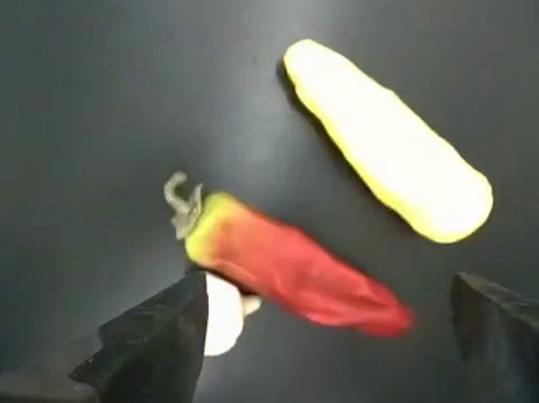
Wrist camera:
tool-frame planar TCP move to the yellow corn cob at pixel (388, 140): Right by 0.034 m and up by 0.016 m
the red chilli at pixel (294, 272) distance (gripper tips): 0.096 m
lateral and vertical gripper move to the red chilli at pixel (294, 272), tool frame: Left by 0.009 m and down by 0.040 m
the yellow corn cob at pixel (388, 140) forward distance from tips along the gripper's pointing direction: 0.110 m
